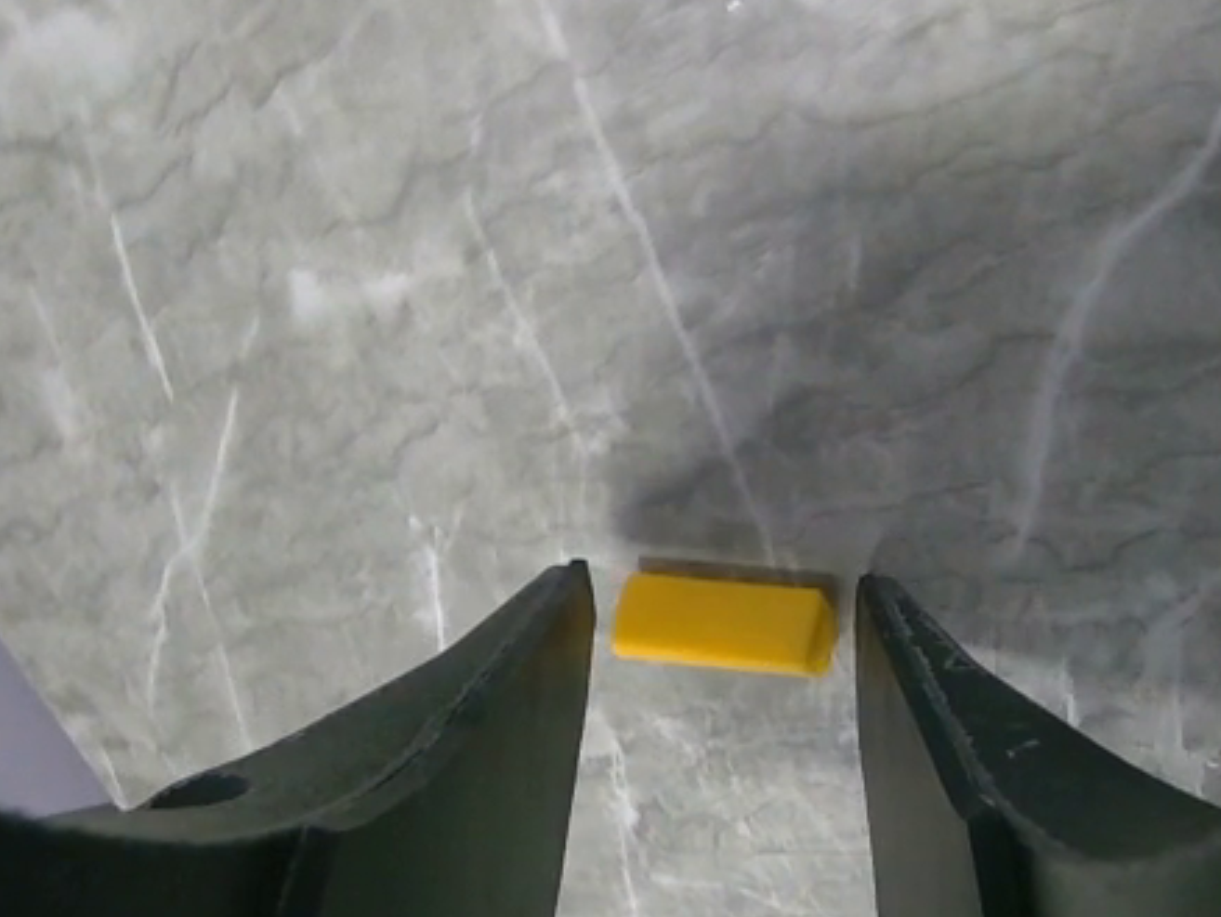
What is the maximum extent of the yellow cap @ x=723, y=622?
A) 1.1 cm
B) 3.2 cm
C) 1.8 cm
B) 3.2 cm
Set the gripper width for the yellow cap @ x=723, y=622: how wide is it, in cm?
1.3 cm
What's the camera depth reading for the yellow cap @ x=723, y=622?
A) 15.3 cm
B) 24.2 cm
A) 15.3 cm
